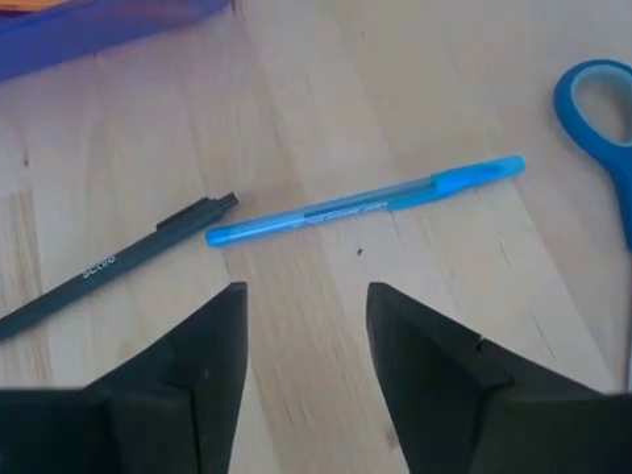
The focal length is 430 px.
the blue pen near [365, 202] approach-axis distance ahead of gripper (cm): 10.0
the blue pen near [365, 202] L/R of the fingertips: right
